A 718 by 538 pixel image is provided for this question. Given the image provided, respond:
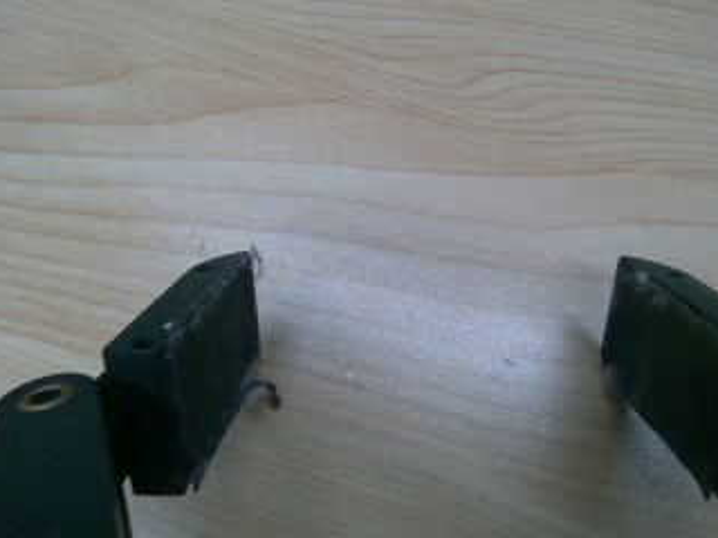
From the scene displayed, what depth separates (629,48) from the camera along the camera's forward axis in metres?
0.141

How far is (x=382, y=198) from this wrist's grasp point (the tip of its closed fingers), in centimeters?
2.8

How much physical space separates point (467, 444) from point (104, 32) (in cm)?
16.0

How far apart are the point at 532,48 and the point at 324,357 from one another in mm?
111

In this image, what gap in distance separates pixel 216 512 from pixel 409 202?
78mm

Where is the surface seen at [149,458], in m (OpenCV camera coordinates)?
(-0.026, 0.023, 0.062)

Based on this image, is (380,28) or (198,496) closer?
(198,496)

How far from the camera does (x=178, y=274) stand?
0.114 metres

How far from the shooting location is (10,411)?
5.3 cm

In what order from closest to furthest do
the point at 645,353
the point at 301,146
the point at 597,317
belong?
the point at 645,353 < the point at 597,317 < the point at 301,146

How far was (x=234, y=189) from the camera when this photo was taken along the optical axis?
125 millimetres

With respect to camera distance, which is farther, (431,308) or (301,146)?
(301,146)

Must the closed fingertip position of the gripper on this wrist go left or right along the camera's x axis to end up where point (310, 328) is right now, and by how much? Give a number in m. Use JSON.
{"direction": "left", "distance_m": 0.027}

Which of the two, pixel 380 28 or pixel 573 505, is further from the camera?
pixel 380 28

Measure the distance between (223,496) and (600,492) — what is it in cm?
7.0

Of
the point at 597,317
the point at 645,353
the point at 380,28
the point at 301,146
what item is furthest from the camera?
the point at 380,28

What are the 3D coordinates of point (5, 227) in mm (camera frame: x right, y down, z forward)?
(-86, -10, 124)

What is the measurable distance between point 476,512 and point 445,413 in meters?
0.018

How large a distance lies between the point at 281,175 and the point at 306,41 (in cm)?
5.1

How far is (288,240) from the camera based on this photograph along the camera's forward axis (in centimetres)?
11.7

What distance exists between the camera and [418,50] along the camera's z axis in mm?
145

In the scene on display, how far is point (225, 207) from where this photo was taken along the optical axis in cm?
12.2

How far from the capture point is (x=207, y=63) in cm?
14.7

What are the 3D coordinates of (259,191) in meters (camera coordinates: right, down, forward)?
(-0.025, -0.019, 0.124)

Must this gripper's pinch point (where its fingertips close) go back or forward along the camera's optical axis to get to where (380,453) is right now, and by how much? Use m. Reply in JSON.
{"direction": "back", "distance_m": 0.018}

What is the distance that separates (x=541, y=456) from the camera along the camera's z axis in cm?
9.1

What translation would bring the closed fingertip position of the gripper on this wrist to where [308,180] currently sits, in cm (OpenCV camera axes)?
(-2.9, -2.9, 1.3)
